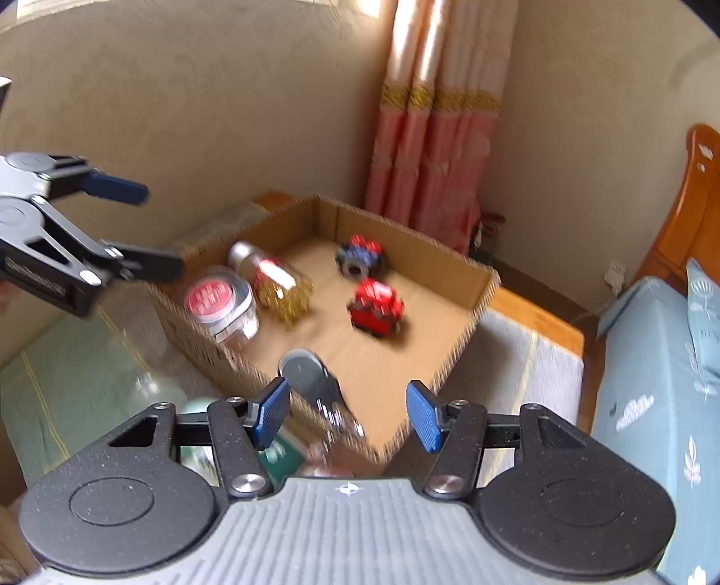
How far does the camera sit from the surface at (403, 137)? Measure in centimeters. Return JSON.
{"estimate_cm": 64.9}
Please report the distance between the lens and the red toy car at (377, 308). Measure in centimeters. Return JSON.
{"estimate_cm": 32.4}
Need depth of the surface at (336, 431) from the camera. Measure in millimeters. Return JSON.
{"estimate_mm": 193}
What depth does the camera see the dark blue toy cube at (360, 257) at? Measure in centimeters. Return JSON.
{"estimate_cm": 38.1}
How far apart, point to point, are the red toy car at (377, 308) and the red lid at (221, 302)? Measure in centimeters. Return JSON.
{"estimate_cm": 14.8}
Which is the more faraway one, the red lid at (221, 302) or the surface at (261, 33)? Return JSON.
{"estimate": "surface at (261, 33)"}
